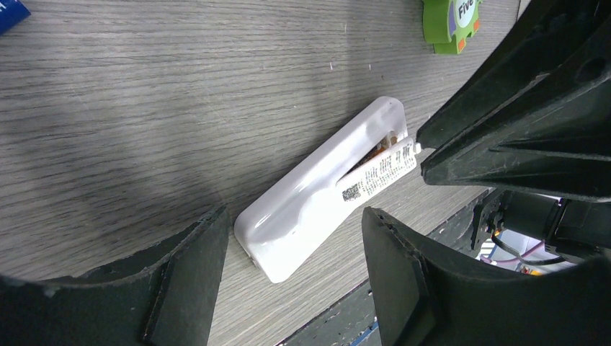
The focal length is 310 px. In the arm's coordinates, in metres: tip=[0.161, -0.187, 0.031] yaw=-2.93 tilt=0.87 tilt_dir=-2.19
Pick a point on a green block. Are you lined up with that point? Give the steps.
Green block: at (450, 17)
Going straight down, the gripper lands at: (288, 206)
Offset right in the image ≈ 0.140 m
Offset up in the image ≈ 0.098 m
Image right, in the arm's axes = (cos(yaw), sin(yaw)) = (cos(-2.93), sin(-2.93)) = (-0.978, -0.210)
Image up, in the arm's axes = (-sin(yaw), cos(yaw)) = (0.210, -0.978)
Move = offset right · image right + offset up · image up = 0.140 · (-0.978, -0.210) + 0.098 · (0.210, -0.978) = (-0.116, -0.125) m
Goal = tip + move = (0.161, -0.187) + (-0.116, -0.125) = (0.045, -0.312) m
Distance to move = √((-0.116)² + (-0.125)²) = 0.171 m
Lined up (within 0.02 m)? 0.171 ≥ 0.02, so no
